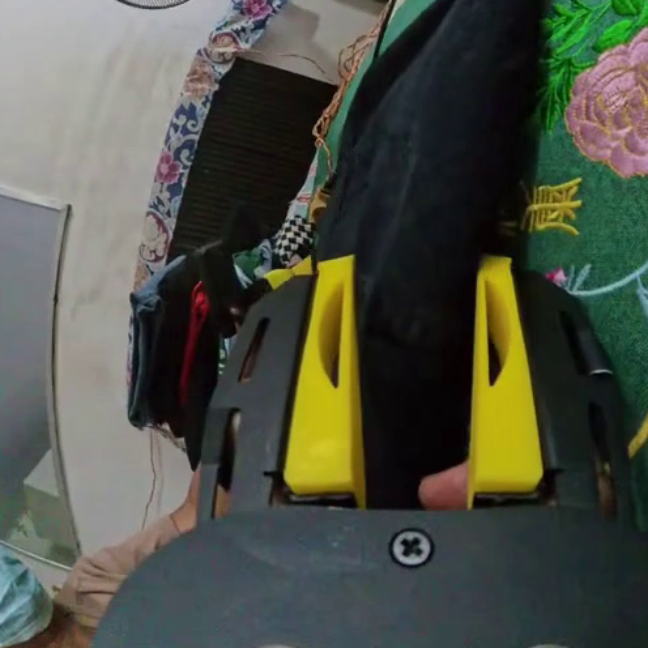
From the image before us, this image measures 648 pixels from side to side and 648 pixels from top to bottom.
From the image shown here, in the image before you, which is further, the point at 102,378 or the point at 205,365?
the point at 102,378

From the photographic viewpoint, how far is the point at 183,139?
55.26 inches

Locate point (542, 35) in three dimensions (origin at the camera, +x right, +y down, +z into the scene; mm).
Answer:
(123, -174, 146)

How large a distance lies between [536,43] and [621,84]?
87mm

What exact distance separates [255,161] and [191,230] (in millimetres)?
405

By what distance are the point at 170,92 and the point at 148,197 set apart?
19.39 inches

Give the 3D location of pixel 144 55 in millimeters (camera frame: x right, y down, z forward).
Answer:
(-937, -1178, 1358)

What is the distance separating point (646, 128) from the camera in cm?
8.8

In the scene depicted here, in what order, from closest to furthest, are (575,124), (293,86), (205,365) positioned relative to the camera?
1. (575,124)
2. (205,365)
3. (293,86)

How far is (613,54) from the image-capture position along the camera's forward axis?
99 mm

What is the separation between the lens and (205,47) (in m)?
1.281

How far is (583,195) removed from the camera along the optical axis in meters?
0.124

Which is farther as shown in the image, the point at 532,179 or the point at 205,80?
the point at 205,80

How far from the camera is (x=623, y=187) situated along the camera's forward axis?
10.2 cm

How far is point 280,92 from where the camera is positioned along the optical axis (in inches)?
54.34

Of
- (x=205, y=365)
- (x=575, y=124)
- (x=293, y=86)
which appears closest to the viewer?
(x=575, y=124)

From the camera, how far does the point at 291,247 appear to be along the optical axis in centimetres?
95.1

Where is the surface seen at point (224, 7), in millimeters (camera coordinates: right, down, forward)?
(-583, -1433, 1316)

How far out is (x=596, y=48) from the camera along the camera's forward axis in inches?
4.29

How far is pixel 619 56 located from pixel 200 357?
103.3cm

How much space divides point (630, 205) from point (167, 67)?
1.921m

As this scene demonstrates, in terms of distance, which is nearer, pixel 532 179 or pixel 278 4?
pixel 532 179

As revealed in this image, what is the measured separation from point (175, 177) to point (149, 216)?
0.205 meters
